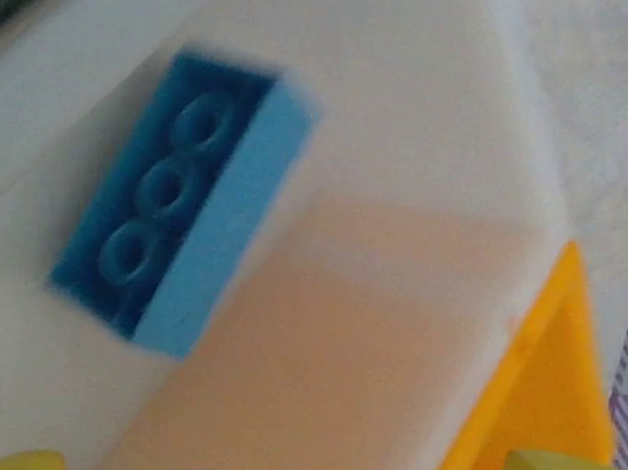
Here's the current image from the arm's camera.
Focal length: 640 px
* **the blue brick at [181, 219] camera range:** 134 millimeters
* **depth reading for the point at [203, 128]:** 140 millimeters
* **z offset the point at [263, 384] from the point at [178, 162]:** 26 millimeters
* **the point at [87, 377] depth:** 159 millimeters
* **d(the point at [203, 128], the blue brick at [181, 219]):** 22 millimeters
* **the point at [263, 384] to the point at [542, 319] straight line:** 72 millimeters
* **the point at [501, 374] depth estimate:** 153 millimeters
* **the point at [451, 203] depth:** 174 millimeters
